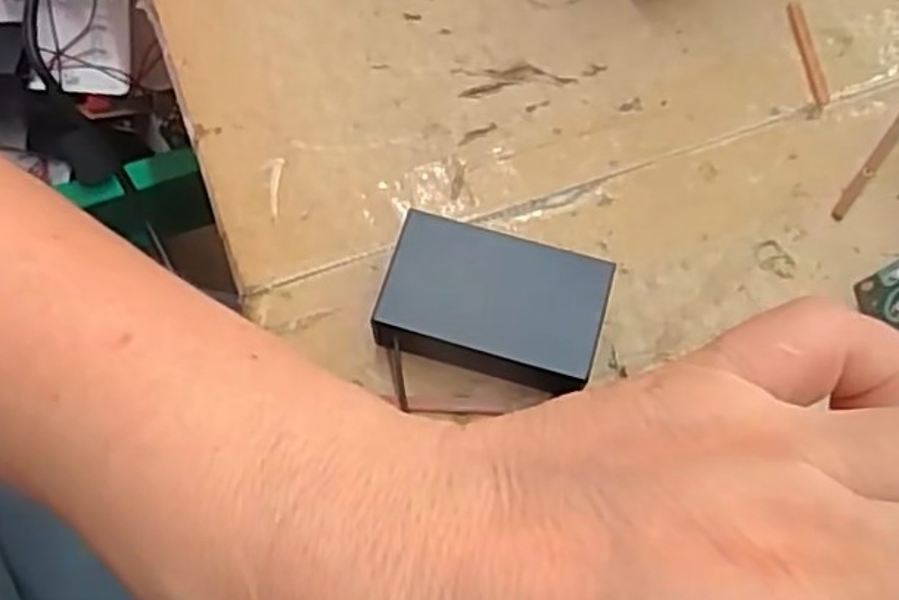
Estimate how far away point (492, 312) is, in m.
0.184
